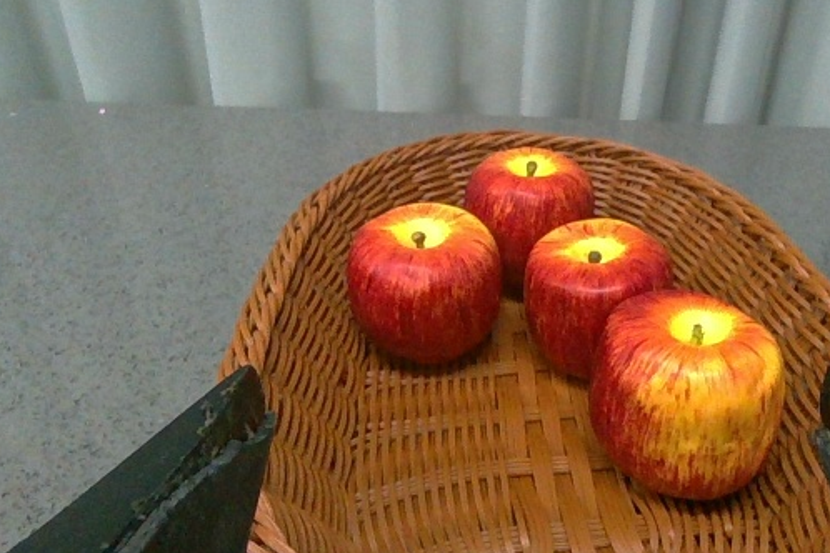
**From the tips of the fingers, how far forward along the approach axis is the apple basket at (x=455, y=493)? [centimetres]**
8.8 centimetres or so.

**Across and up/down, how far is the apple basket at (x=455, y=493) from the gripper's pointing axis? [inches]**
Move 0.6 inches to the left and 5.4 inches down.

